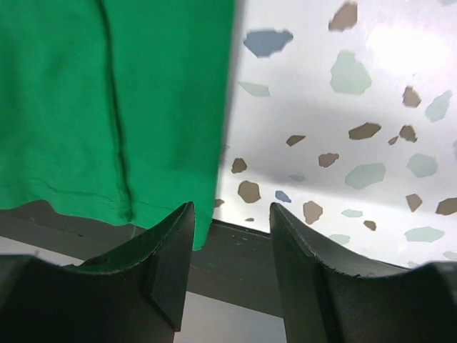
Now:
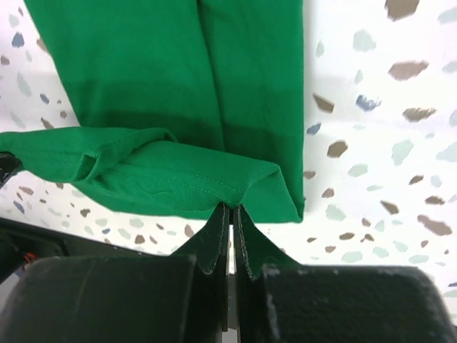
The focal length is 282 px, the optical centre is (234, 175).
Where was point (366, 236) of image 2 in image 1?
[403, 132]
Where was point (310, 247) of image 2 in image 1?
[291, 156]
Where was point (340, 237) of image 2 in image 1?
[351, 134]
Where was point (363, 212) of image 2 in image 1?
[413, 70]
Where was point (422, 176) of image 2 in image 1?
out of view
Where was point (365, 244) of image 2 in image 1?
[397, 148]
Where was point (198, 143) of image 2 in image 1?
out of view
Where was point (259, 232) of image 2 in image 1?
on the gripper
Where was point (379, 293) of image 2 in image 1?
on the gripper
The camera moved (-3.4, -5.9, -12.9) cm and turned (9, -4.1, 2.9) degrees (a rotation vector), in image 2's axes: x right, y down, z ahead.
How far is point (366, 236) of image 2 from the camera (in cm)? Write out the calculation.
Same point in image 1: (403, 132)
Lens distortion: small
With the camera's turn undone = (403, 132) rotated by (-9, 4.1, -2.9) degrees = (428, 166)
Shift in y = 166 − 236 = -70 px
Pixels from centre = 166 − 175 = -9 px
Depth = (focal length × move down − pixels from centre × move ahead) / shift = (282 × (-5.9) − (-9) × (-12.9)) / (-70) = (-1663.8 − 116.1) / (-70) = -1779.9 / (-70) = 25.4 cm
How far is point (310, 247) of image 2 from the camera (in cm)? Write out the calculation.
Same point in image 1: (291, 156)
Lens distortion: small
With the camera's turn undone = (291, 156) rotated by (-9, 4.1, -2.9) degrees = (313, 197)
Shift in y = 197 − 247 = -50 px
Pixels from centre = 197 − 175 = 22 px
Depth = (focal length × move down − pixels from centre × move ahead) / shift = (282 × (-5.9) − 22 × (-12.9)) / (-50) = (-1663.8 − (-283.8)) / (-50) = -1380 / (-50) = 27.6 cm
